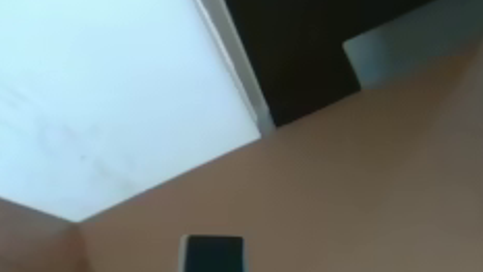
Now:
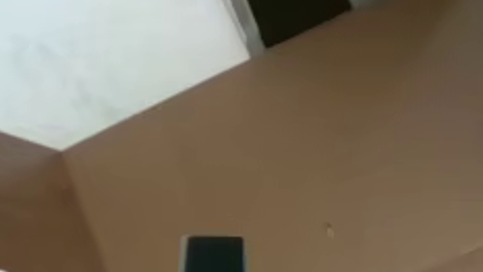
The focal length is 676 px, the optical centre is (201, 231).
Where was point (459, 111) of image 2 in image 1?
[462, 189]
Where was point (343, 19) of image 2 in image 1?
[351, 100]
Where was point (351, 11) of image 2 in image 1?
[359, 92]
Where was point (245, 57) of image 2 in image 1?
[256, 135]
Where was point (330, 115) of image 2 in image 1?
[338, 192]
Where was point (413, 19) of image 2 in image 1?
[416, 102]
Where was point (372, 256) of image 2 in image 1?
out of view
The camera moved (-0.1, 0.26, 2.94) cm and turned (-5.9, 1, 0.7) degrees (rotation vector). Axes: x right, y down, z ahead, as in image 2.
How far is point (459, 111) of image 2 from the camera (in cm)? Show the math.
In image 1: (462, 189)
Lens distortion: small
Without the rotation = (462, 189) rotated by (5.9, -1, -0.7) degrees = (451, 116)
Disparity in x = 451 - 459 = -8 px, too small to triangulate
Estimated depth ≈ 97.5 cm
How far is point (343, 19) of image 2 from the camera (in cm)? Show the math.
In image 1: (351, 100)
Lens distortion: small
Without the rotation = (351, 100) rotated by (5.9, -1, -0.7) degrees = (340, 25)
Disparity in y = 25 - 19 = 6 px, too small to triangulate
Estimated depth ≈ 102.0 cm
